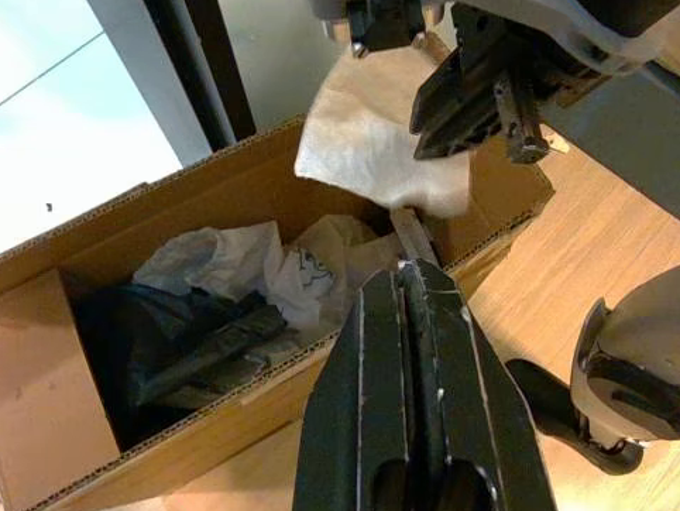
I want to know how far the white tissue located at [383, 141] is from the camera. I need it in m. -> 0.315 m
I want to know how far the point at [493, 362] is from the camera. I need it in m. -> 0.076 m
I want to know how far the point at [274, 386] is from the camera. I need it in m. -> 0.376 m
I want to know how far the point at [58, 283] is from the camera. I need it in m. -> 0.473 m
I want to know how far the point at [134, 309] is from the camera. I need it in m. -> 0.540 m
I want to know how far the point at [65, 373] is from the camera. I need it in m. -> 0.439 m
